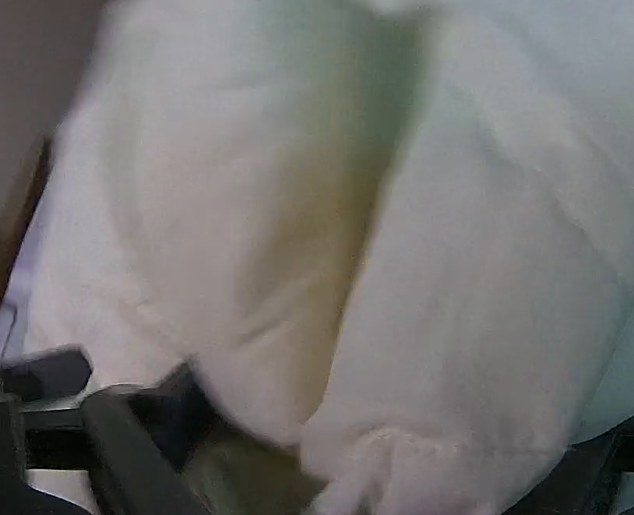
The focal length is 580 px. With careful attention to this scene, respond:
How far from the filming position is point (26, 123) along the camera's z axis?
193.6cm

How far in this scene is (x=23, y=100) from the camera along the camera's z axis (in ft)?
6.312

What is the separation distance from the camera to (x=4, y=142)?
1.890 m

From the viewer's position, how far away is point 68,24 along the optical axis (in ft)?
6.594

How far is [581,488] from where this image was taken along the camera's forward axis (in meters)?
0.066

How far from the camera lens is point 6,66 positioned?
1.865 meters

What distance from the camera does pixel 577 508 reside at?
0.205ft
